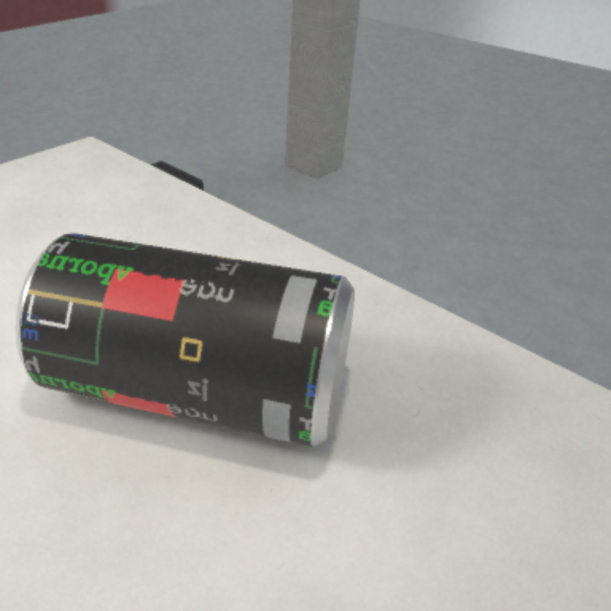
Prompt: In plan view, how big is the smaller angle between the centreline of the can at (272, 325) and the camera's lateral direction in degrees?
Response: 12°.

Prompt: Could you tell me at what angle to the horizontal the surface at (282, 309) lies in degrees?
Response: 23°.

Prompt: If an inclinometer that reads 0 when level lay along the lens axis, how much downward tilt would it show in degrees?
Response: 36°.

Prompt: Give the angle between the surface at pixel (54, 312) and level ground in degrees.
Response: 52°.

